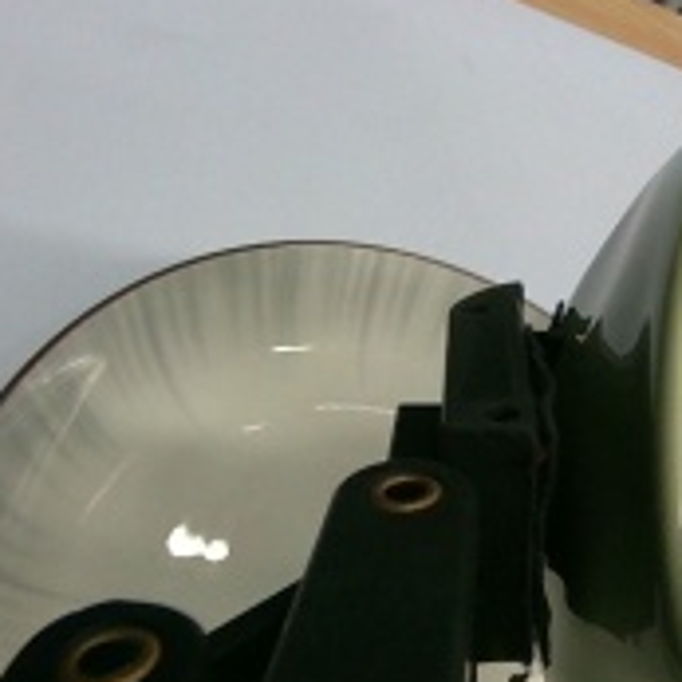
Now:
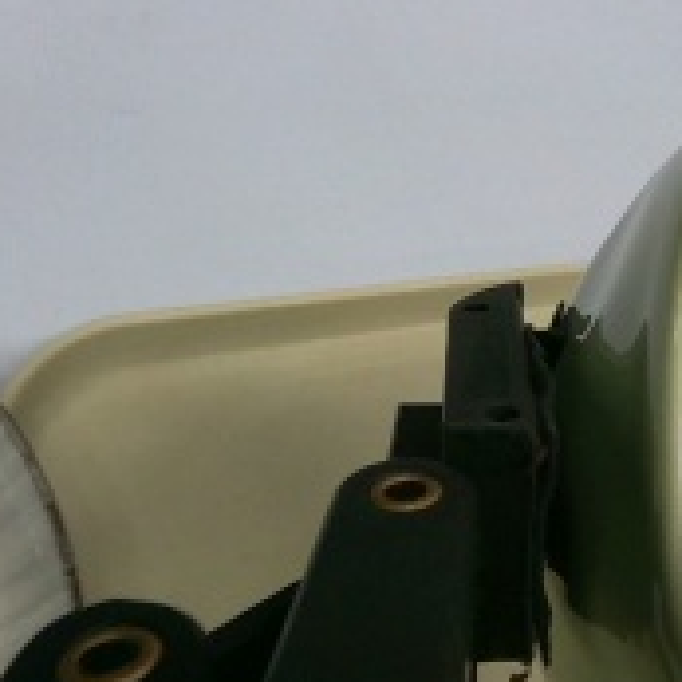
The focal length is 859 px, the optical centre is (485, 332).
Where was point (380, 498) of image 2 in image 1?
on the gripper
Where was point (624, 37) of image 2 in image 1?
out of view
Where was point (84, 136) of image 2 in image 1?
hidden
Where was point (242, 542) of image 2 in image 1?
out of view
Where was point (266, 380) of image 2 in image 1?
out of view
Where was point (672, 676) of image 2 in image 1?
on the gripper
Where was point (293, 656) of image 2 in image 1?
on the gripper
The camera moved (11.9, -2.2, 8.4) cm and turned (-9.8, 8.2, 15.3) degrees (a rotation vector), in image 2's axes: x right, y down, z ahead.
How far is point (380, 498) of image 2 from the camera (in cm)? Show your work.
In image 1: it moves with the camera, so can't triangulate
Depth by eye: about 7.2 cm
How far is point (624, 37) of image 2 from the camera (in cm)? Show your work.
In image 1: out of view, so can't triangulate
Depth by eye: about 40.0 cm
